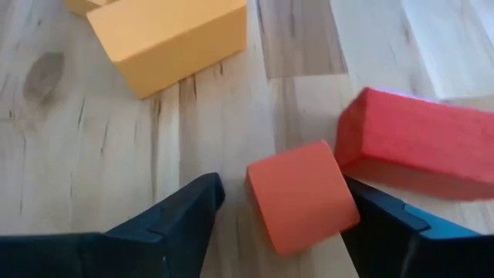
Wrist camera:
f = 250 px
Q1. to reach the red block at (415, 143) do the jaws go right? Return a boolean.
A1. True

